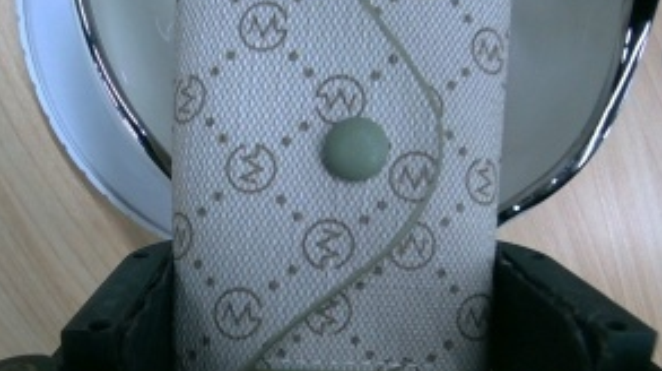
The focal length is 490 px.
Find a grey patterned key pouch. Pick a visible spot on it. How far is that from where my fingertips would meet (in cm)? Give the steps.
Where the fingertips would meet: at (329, 279), depth ≈ 11.2 cm
Grey patterned key pouch: at (335, 234), depth ≈ 8.3 cm
Forward = object depth - fingertip depth = 8.3 - 11.2 = -2.9 cm
Right of the fingertips ≈ -0.1 cm
Down from the fingertips ≈ -1.0 cm
Distance = √(forward² + right² + down²) = √((-2.9)² + (-0.1)² + (-1.0)²) = 3.1 cm
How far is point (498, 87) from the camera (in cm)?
8.2
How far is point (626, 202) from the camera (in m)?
0.259
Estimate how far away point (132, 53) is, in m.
0.111
